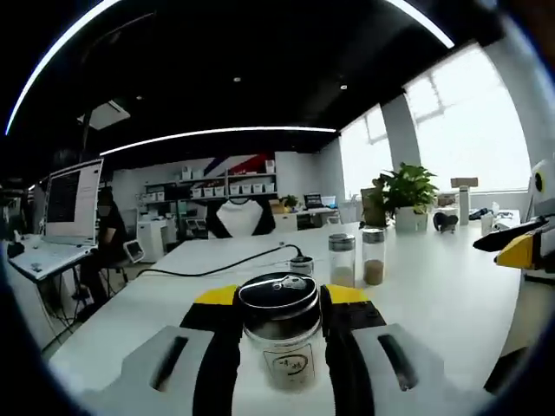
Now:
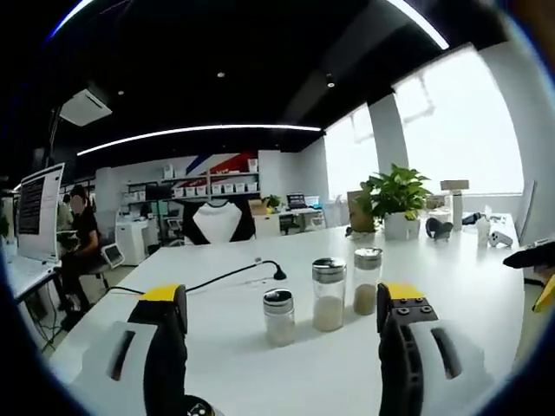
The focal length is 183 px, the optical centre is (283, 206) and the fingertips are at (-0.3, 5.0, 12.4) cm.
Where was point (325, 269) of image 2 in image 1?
[338, 239]
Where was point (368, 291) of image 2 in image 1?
[375, 266]
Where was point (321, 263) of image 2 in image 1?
[335, 236]
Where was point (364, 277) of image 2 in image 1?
[372, 251]
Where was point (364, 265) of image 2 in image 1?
[371, 239]
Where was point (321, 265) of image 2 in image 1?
[335, 237]
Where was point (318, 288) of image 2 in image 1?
[333, 258]
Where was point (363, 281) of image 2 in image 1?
[371, 255]
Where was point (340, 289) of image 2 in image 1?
[351, 259]
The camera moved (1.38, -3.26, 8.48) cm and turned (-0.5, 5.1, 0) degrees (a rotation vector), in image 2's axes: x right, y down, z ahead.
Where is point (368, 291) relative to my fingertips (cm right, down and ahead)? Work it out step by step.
In image 1: (375, 266)
Lens distortion: too large to triangulate
Estimated depth ≈ 27.4 cm
Right of the camera ≈ 15.3 cm
Down from the camera ≈ 15.2 cm
Offset = (right, down, depth) - fingertips = (15.3, 15.2, 27.4) - (-0.3, 5.0, 12.4) = (15.6, 10.2, 15.0) cm
Would closing now pinch that exact spot? no
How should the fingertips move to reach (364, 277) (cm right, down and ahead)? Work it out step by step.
In image 1: (372, 251)
Lens distortion: too large to triangulate
Estimated depth ≈ 27.6 cm
Right of the camera ≈ 14.1 cm
Down from the camera ≈ 12.4 cm
Offset = (right, down, depth) - fingertips = (14.1, 12.4, 27.6) - (-0.3, 5.0, 12.4) = (14.4, 7.4, 15.2) cm
Would closing now pinch that exact spot? no
